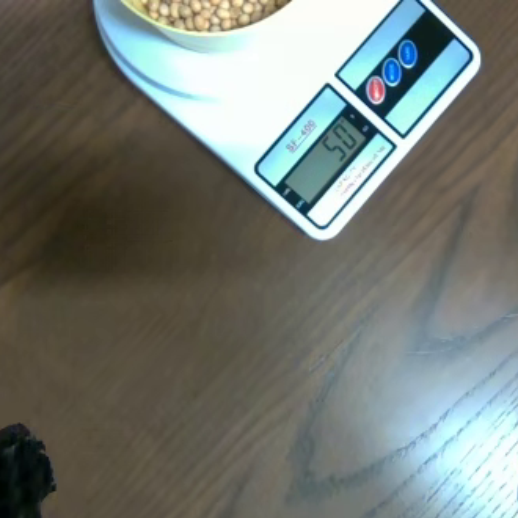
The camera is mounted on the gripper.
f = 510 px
Input: teleop check: sideways distance from claw to the display at pixel <341, 142>?
Output: Right: 1.2 inches.
Input: How far must the end effector travel sideways and vertically to aim directly at the pale yellow bowl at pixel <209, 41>?
Output: Left: 1.5 inches, then up: 2.7 inches.
Input: Sideways distance, fingertips to the white scale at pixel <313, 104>?
Output: Right: 0.6 inches.
